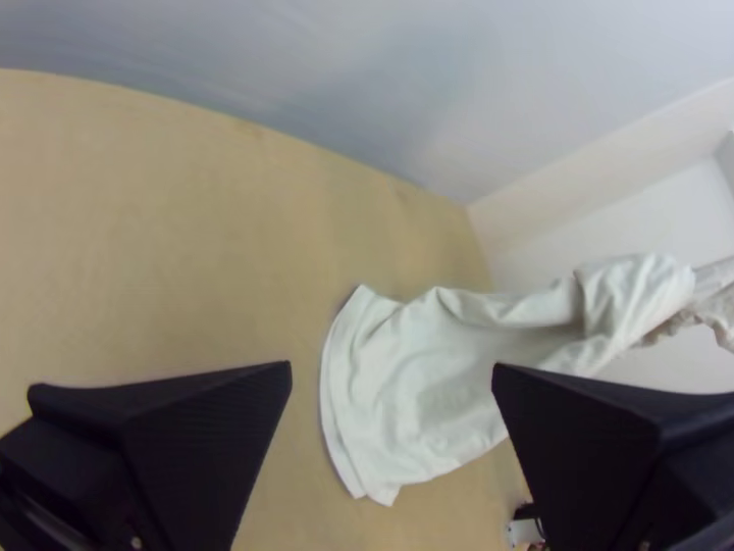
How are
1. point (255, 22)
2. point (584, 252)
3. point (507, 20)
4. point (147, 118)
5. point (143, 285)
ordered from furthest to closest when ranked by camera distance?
point (584, 252) > point (507, 20) > point (255, 22) > point (147, 118) > point (143, 285)

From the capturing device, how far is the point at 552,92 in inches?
25.11

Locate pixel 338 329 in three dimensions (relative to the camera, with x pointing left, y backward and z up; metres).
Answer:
(0.030, -0.365, -0.056)

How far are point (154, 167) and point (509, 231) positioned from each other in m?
1.618

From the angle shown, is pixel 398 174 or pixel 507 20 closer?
pixel 507 20

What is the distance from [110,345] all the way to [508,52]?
0.698 m

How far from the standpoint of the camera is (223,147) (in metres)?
0.339

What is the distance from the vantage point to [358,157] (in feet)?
2.416

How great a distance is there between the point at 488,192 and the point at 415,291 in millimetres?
738

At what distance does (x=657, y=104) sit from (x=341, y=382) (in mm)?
1164

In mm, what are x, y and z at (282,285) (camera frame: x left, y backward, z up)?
(82, -337, -9)

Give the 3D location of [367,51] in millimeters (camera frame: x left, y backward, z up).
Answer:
(5, -461, 343)

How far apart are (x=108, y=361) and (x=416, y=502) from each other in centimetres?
34.5

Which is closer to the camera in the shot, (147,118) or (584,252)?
(147,118)

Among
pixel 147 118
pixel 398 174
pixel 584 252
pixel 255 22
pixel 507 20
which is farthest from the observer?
pixel 584 252

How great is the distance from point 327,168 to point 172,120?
0.227 metres

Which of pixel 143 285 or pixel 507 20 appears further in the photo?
pixel 507 20

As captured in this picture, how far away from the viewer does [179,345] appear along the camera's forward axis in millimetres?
235

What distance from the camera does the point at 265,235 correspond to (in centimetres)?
34.3

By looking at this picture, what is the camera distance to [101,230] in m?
0.212

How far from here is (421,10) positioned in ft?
1.314

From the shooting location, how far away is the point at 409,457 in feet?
1.092

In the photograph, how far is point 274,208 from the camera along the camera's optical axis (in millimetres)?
365
